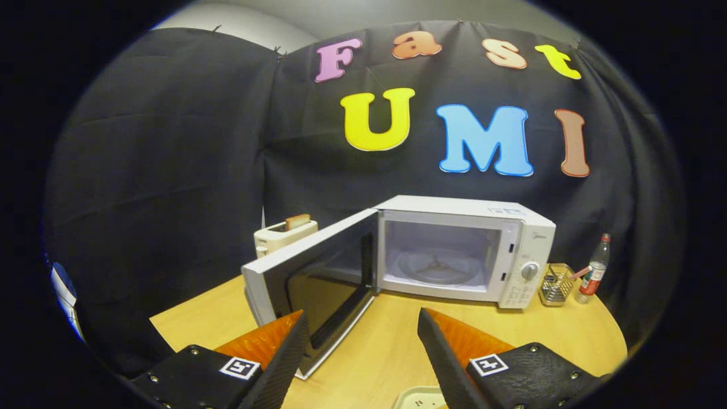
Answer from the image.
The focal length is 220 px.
Question: Checking: how far is pixel (211,215) from my camera right now?
Options: 152.8 centimetres | 77.2 centimetres
Answer: 77.2 centimetres

Question: The cream toaster at (283,235) and the wooden table at (384,360): which one is nearer to the camera?
Options: the cream toaster | the wooden table
Answer: the wooden table

Question: Calculate the distance from the cream toaster at (283,235) to the wooden table at (384,360).
Options: 22.4 centimetres | 43.1 centimetres
Answer: 43.1 centimetres

Question: Please report the distance between the lens and pixel (489,219).
Options: 38.8 centimetres | 19.7 centimetres | 151.3 centimetres | 76.6 centimetres
Answer: 38.8 centimetres

Question: Please tell me the depth of pixel (535,277) as seen from the camera.
Options: 111.2 centimetres | 33.4 centimetres | 60.9 centimetres
Answer: 33.4 centimetres

Question: In terms of distance from the camera, by what margin does pixel (500,93) exceed pixel (259,289)?
Options: 42.8 centimetres | 21.0 centimetres
Answer: 42.8 centimetres

Question: Which has the larger depth value, pixel (331,384) or pixel (313,121)?
Options: pixel (331,384) | pixel (313,121)
Answer: pixel (313,121)

